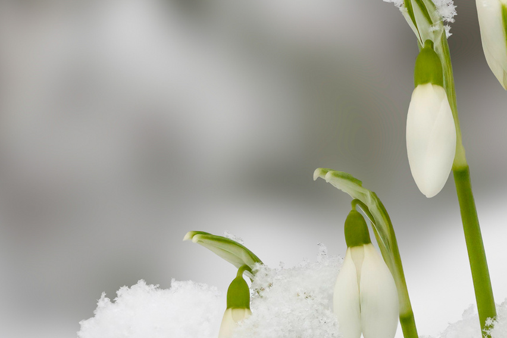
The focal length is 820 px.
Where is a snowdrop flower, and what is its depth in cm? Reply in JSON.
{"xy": [429, 126], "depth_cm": 13.0}
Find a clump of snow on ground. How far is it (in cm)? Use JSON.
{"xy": [289, 315], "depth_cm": 14.3}
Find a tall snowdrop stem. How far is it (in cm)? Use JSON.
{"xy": [460, 171], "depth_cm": 14.2}
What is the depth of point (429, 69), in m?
0.13
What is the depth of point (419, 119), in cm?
13.0
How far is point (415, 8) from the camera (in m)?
0.14
